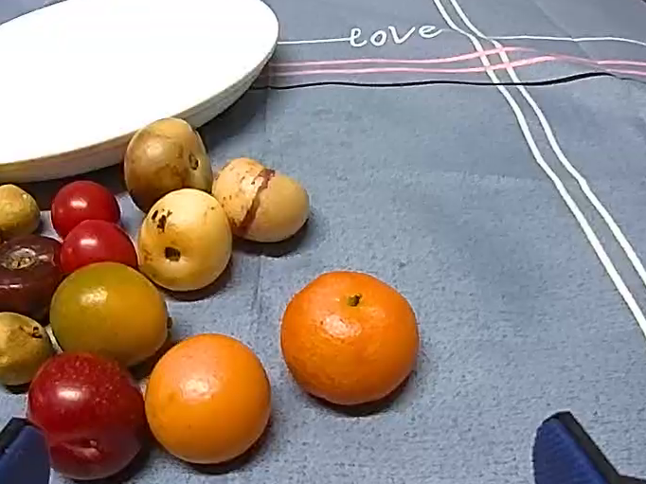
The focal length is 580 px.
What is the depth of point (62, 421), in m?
0.152
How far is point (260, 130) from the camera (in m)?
0.312
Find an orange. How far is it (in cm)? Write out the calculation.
Position in the image: (208, 386)
Opposite edges: (207, 333), (207, 463)
Span in pixels = 463 - 333 = 130 px
True span: about 3.8 cm
Depth = focal length * true span / span in pixels = 580 * 3.8 / 130 = 17.0 cm
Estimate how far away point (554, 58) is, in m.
0.348
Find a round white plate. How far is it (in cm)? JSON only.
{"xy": [51, 91], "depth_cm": 36.7}
